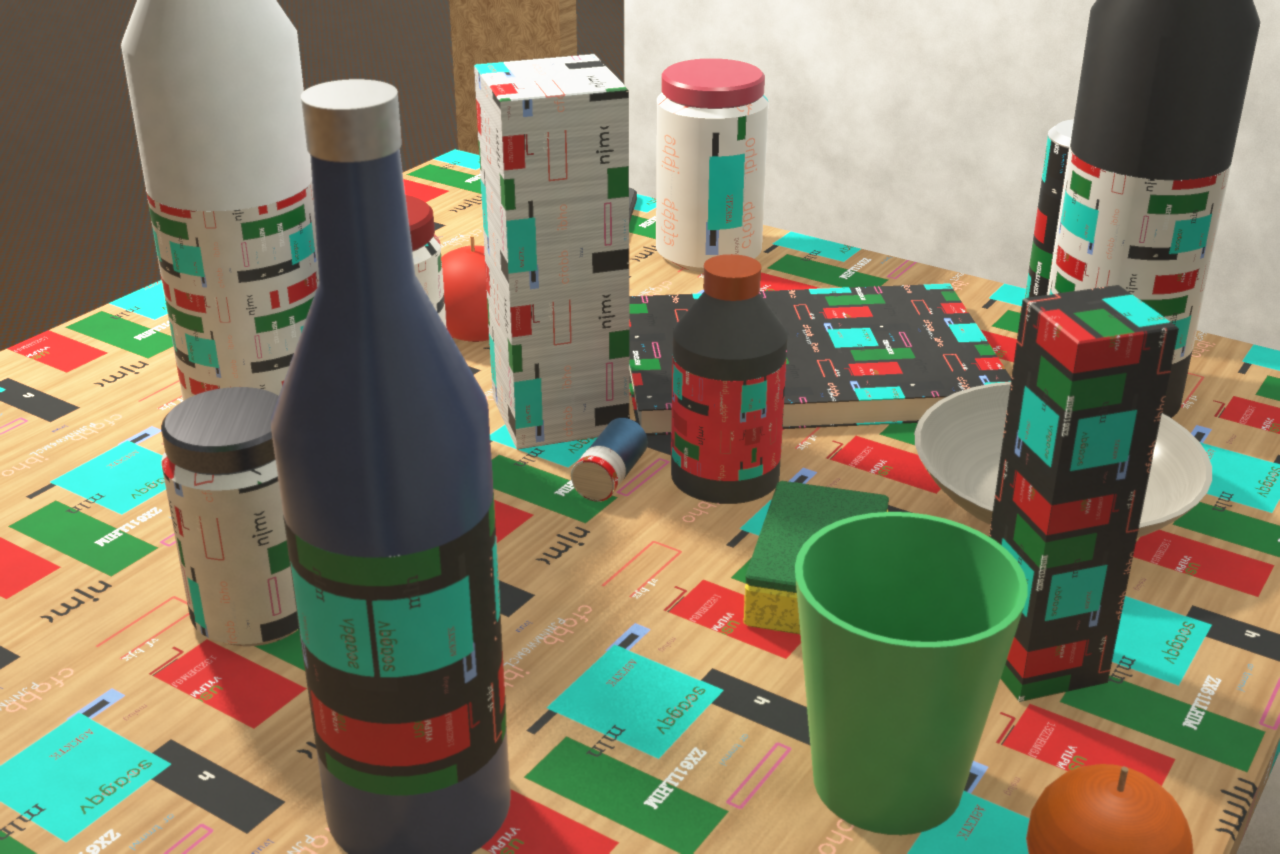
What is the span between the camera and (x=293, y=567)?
54.3cm

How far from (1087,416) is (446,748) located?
28.6cm

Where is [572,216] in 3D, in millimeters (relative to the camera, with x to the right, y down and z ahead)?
(-36, -113, 809)

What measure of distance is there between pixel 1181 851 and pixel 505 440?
0.457 meters

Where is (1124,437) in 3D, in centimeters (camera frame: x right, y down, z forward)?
(19.9, 0.4, 61.9)

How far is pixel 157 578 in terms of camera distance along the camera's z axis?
2.498 feet

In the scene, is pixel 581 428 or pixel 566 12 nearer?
pixel 581 428

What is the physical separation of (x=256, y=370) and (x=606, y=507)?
206 mm

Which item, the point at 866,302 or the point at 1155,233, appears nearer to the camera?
the point at 1155,233

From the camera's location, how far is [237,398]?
694mm

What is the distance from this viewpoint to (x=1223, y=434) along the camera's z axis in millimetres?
887

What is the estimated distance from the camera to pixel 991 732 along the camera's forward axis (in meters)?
0.662

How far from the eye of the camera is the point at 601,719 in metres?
0.669

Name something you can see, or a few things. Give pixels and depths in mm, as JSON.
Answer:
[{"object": "box", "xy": [1077, 476], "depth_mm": 622}, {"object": "cup", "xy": [896, 692], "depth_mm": 560}]

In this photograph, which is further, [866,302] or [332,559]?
[866,302]

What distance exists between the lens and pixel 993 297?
105.0 centimetres

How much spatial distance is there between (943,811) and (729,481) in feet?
0.826

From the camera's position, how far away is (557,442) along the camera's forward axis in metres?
0.876
